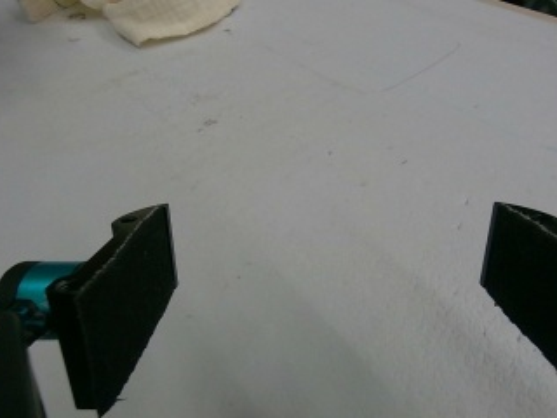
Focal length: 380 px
Pixel [418, 319] is how far from the camera?
A: 0.16 m B: 0.07 m
Answer: A
Please determine whether the cloth seen at [155, 18] is closer to the camera than pixel [89, 148].
A: No B: Yes
Answer: A
Between pixel [301, 349] and the cloth seen at [155, 18], what's the distance?
A: 0.31 m B: 0.61 m
Answer: A
Checking: how far is pixel [248, 70] from pixel [89, 148]?
A: 0.13 m B: 0.08 m
Answer: A
How far is pixel [371, 89] from me, looking through this camera?
A: 1.29 m B: 0.60 m C: 0.28 m
Answer: C
How far is pixel [293, 242] from me, looking through this camera?
A: 0.19 m B: 0.29 m
Answer: A
